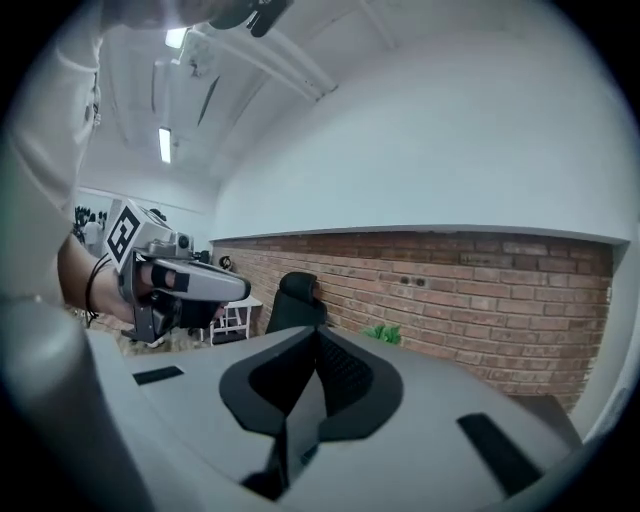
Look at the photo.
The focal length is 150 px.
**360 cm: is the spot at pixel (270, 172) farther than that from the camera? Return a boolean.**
False

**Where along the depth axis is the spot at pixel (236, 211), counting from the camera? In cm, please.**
200

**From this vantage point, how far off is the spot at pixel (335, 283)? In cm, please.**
91

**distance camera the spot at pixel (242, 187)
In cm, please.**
200

